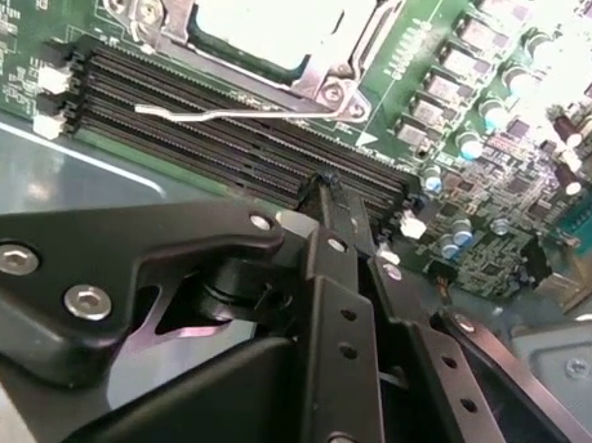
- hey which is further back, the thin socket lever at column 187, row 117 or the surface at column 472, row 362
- the thin socket lever at column 187, row 117
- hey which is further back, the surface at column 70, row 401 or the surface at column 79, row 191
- the surface at column 79, row 191
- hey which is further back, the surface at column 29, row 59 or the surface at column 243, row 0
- the surface at column 29, row 59
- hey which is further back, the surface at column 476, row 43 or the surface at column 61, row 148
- the surface at column 61, row 148
